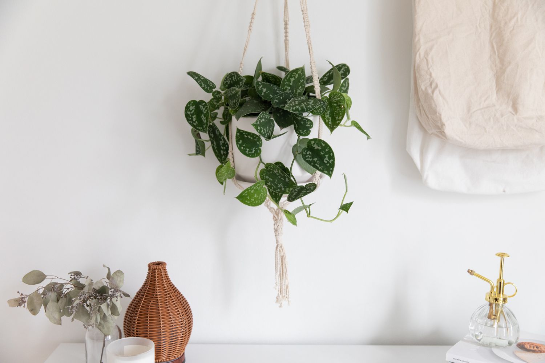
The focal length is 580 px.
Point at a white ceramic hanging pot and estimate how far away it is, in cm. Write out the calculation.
Location: (270, 150)
Edges: (233, 154), (317, 137)
Size in the image = sqrt((317 - 233)^2 + (154 - 137)^2) = 86 px
True size ≈ 14.1 cm
Distance = focal length * true size / size in the image = 580 * 14.1 / 86 = 95.1 cm
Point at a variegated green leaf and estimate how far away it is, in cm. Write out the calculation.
Location: (218, 143)
Edges: (211, 123), (224, 162)
Size in the image = sqrt((224 - 211)^2 + (162 - 123)^2) = 41 px
True size ≈ 7.0 cm
Distance = focal length * true size / size in the image = 580 * 7.0 / 41 = 99.0 cm
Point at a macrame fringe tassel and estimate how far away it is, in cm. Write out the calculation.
Location: (280, 261)
Edges: (277, 208), (281, 306)
Size in the image = sqrt((281 - 277)^2 + (306 - 208)^2) = 98 px
True size ≈ 17.7 cm
Distance = focal length * true size / size in the image = 580 * 17.7 / 98 = 104.8 cm
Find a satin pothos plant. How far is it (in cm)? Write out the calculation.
Location: (268, 113)
Edges: (185, 111), (369, 138)
Size in the image = sqrt((369 - 185)^2 + (138 - 111)^2) = 186 px
True size ≈ 29.9 cm
Distance = focal length * true size / size in the image = 580 * 29.9 / 186 = 93.2 cm
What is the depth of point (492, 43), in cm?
100.2
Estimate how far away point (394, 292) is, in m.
1.14
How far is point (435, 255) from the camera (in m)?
1.13
